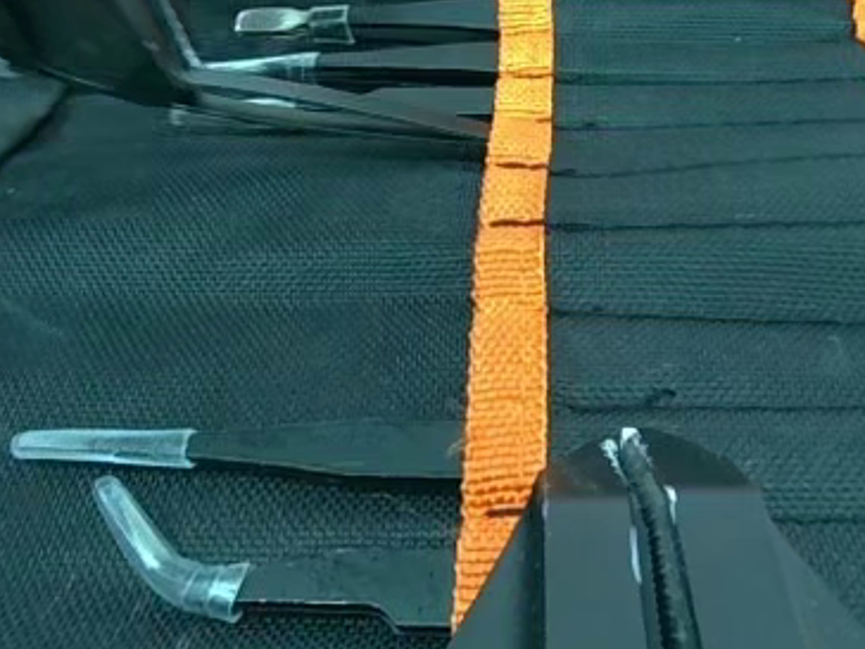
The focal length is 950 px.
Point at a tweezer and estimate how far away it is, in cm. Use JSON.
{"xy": [371, 450], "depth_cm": 11.4}
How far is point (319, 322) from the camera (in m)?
0.131
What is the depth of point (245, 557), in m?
0.105
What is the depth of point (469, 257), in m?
0.138
